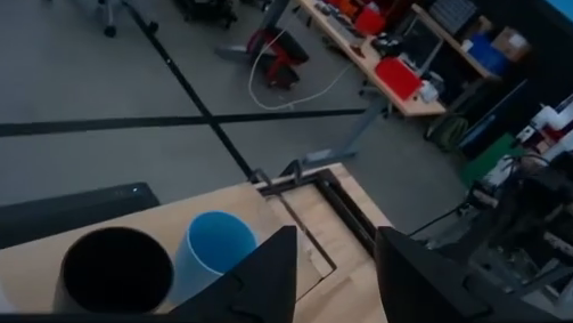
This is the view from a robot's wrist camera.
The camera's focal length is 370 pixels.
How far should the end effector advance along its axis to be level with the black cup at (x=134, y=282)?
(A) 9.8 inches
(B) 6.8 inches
(B)
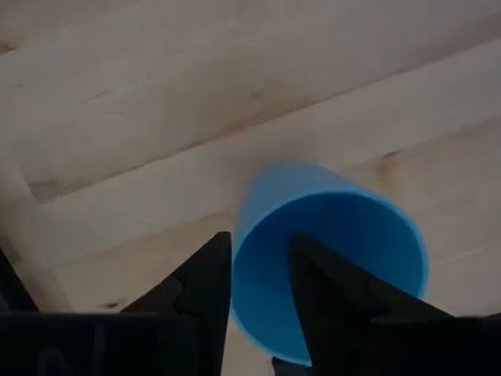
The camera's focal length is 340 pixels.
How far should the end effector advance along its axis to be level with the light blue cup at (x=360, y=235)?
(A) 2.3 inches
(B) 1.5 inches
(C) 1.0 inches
(A)
